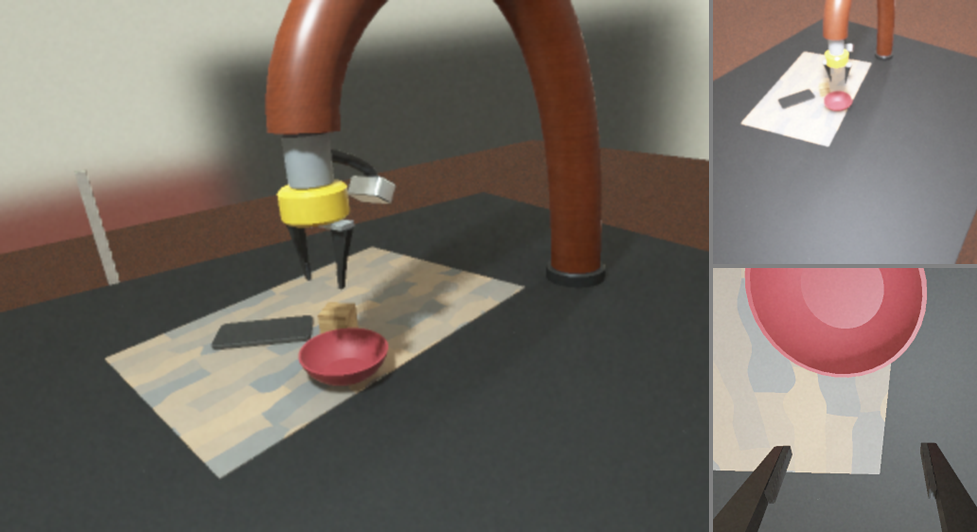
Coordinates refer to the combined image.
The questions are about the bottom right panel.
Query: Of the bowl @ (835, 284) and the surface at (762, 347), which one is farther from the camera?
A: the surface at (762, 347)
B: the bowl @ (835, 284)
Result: A
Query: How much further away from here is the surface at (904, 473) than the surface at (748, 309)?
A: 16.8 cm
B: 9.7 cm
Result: B
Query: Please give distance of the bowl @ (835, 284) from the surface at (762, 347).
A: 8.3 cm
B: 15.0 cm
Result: A
